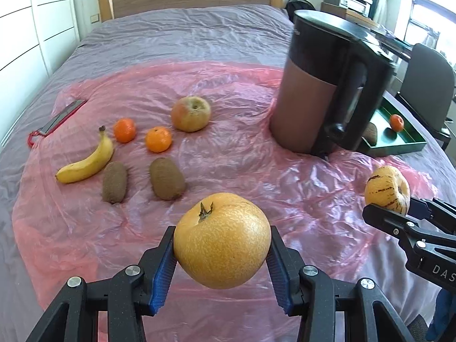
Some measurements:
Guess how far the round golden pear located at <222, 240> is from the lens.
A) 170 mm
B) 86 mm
B) 86 mm
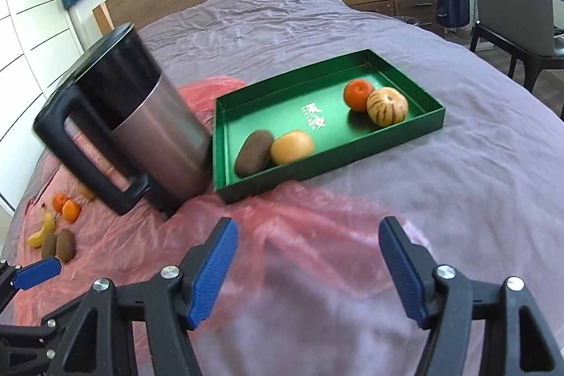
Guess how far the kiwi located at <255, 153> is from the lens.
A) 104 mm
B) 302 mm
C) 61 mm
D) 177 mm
B) 302 mm
